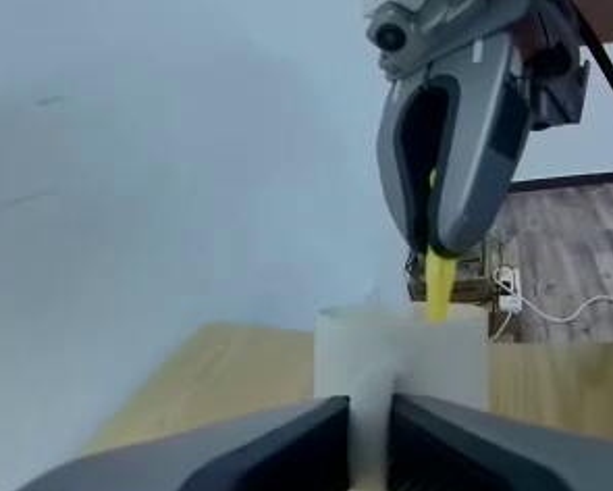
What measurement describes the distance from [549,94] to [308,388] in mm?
279

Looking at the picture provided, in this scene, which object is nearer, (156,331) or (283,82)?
(156,331)

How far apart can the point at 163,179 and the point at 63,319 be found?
0.657 feet

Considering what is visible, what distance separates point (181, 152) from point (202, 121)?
6.4cm

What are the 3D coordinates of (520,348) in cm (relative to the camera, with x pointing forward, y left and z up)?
(20.4, -16.4, -8.2)

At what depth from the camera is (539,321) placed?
124.1 cm

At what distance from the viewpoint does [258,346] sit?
333 mm

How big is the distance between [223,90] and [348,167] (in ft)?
1.312

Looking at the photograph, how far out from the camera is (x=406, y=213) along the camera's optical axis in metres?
0.149

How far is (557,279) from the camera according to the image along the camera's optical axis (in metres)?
1.373

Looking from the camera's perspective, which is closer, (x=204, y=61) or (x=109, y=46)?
(x=109, y=46)

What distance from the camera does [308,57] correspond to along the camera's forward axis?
2.198ft

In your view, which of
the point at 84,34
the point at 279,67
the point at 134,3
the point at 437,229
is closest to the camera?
the point at 437,229

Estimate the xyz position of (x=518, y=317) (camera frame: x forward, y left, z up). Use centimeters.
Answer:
(124.6, -97.6, -34.6)

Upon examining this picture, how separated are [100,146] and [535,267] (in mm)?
1954

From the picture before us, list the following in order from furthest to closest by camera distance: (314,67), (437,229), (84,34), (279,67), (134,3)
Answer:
(314,67), (279,67), (134,3), (84,34), (437,229)

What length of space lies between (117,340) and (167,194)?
0.185m

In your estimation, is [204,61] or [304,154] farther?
[304,154]

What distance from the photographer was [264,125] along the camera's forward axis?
1.795 feet

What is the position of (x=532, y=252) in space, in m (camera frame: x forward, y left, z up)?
(1.611, -1.366, -0.053)

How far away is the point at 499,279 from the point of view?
130.7cm

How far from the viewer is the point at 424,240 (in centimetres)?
14.5

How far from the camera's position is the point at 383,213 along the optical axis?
936mm
